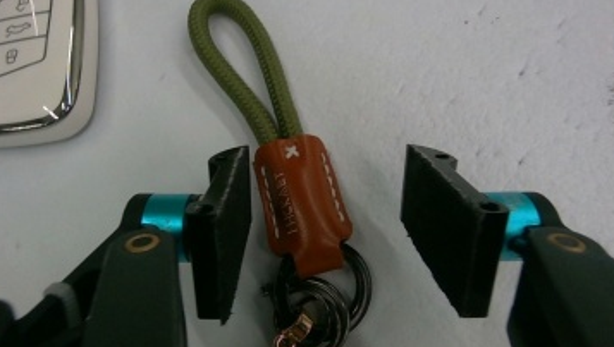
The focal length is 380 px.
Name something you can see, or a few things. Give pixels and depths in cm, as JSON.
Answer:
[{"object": "white car key fob", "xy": [28, 59], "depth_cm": 11.3}]

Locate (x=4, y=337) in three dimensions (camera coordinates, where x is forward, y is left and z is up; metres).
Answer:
(0.048, 0.040, -0.022)

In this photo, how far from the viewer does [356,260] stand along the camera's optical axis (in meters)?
0.108

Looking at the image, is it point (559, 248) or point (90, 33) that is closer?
point (559, 248)

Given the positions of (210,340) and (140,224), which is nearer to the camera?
(140,224)

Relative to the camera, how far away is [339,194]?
11.0cm

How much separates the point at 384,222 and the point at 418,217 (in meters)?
0.027

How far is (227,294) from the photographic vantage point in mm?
75

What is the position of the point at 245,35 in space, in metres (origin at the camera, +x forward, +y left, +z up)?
(0.136, 0.023, 0.051)

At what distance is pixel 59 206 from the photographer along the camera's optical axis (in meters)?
0.116

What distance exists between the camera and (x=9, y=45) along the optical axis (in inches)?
4.53

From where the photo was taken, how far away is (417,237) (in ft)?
0.300

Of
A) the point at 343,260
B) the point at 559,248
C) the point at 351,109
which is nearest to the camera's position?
the point at 559,248

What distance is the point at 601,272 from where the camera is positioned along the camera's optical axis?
0.060 m

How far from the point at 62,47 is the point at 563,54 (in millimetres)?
169

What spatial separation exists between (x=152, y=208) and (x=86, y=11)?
9.3cm

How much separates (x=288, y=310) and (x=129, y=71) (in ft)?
0.323

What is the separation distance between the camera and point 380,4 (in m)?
0.140
